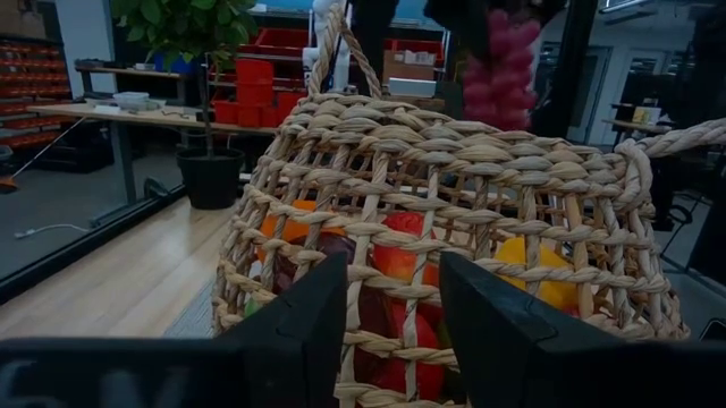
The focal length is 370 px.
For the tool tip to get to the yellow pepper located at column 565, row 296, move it 92 mm right, 51 mm down and 65 mm forward.
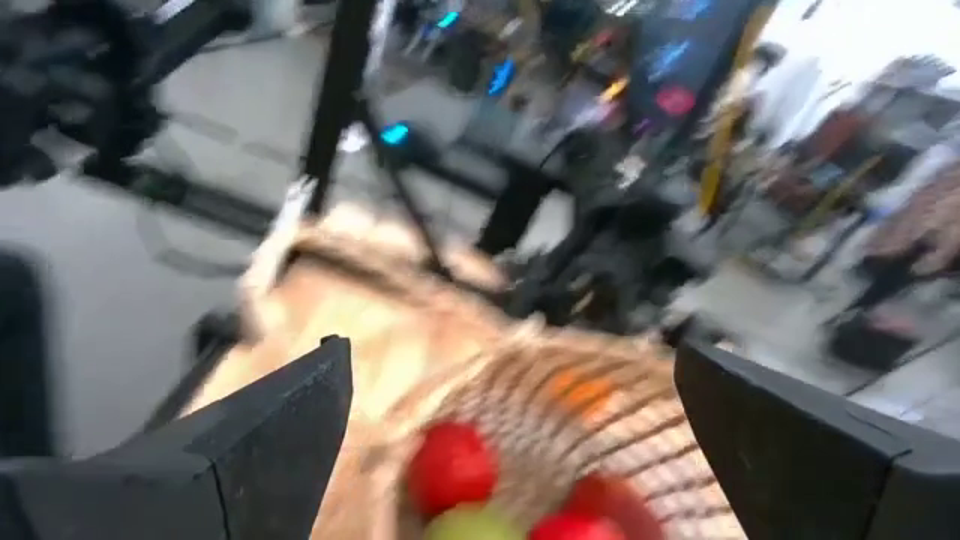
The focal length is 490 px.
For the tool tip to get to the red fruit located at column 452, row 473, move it 30 mm left, 219 mm down and 199 mm forward.
